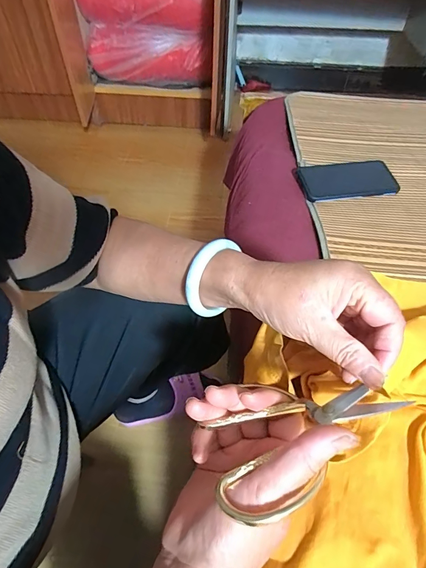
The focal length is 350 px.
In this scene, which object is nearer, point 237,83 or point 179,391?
point 179,391

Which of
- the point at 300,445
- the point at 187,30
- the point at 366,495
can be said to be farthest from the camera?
the point at 187,30

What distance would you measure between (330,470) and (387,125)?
68.2 cm

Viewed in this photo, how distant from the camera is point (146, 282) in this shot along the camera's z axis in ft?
1.165

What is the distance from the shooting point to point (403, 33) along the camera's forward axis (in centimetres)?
149.7

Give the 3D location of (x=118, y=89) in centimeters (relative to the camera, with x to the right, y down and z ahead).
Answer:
(-41.1, -84.7, 150.9)

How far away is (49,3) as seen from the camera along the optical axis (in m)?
1.277

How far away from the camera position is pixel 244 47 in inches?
69.98

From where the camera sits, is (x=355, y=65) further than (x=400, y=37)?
Yes

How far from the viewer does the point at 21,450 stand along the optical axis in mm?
309

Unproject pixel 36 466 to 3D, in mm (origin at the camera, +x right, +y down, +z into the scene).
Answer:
(-164, 169, 322)

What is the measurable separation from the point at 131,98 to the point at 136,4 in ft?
1.096

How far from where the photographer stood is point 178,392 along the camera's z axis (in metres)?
0.748

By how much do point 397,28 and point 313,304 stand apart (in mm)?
1816

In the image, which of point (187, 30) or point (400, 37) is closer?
point (187, 30)

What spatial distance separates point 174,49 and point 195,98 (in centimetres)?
19.1

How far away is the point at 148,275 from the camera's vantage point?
348 mm

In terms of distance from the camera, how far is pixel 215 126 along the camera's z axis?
1459mm

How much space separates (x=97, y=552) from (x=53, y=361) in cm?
41.3

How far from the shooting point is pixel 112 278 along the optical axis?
1.256 ft

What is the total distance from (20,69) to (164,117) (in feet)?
2.039

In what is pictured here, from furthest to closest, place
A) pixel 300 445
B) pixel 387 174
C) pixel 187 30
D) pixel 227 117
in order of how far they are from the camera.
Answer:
pixel 227 117 > pixel 187 30 > pixel 387 174 > pixel 300 445

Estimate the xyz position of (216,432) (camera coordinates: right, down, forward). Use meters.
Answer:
(0.002, 0.111, 0.260)
